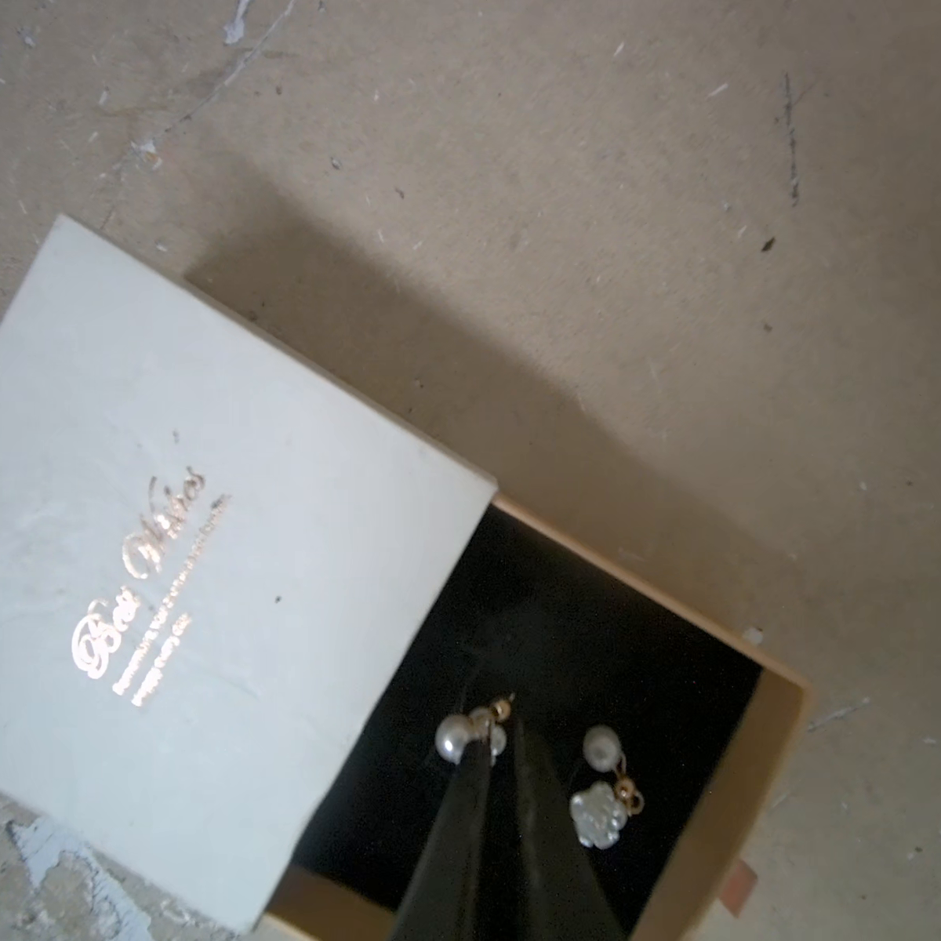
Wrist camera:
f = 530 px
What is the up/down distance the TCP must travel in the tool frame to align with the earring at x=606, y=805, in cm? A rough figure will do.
2 cm down

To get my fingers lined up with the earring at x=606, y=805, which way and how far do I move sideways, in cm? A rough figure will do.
2 cm right

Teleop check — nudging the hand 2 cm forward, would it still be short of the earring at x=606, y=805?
No

